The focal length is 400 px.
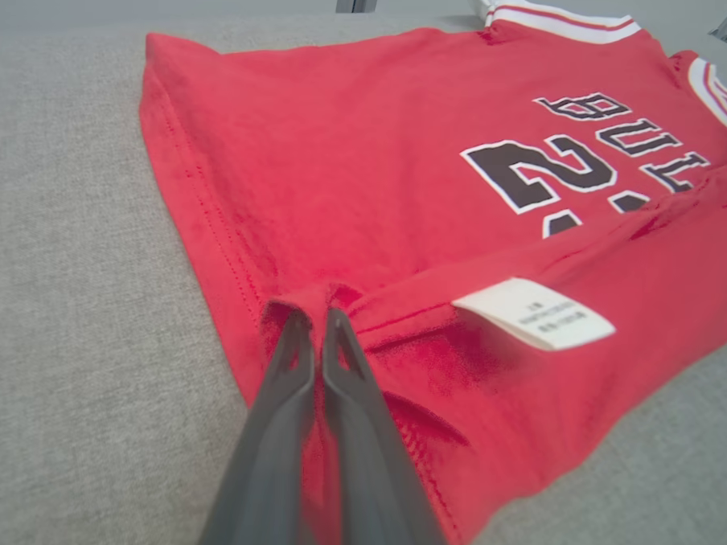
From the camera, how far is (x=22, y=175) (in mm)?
138

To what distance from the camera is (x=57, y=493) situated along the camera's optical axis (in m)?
0.091

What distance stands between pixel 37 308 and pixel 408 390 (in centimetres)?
11.6

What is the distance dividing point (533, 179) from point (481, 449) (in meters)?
0.129

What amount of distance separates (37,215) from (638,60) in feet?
1.289

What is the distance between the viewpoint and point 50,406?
100mm

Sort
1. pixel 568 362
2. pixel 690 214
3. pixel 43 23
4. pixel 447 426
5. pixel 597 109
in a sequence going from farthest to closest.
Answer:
pixel 43 23
pixel 597 109
pixel 690 214
pixel 568 362
pixel 447 426

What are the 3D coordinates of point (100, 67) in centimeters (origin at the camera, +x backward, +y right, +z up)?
(-19.3, -13.8, 10.8)

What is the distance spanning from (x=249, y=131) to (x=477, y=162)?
10.6cm

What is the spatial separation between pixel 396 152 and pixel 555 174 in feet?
0.260

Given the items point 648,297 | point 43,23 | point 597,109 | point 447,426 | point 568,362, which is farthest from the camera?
point 43,23

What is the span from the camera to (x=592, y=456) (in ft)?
0.433

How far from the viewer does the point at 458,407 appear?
12.4 cm

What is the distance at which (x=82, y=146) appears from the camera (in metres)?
0.153

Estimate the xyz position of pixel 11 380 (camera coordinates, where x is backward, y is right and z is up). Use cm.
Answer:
(-10.1, -9.8, -3.0)

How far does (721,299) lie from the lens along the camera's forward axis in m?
0.175

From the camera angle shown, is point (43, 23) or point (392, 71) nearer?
point (392, 71)

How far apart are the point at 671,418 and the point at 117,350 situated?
7.28 inches

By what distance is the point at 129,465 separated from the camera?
3.86 inches

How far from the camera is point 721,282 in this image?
181 millimetres

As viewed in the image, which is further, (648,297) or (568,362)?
(648,297)

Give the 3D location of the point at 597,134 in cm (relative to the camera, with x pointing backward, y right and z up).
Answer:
(-23.3, 13.1, 7.7)

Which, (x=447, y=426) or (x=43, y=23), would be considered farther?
(x=43, y=23)
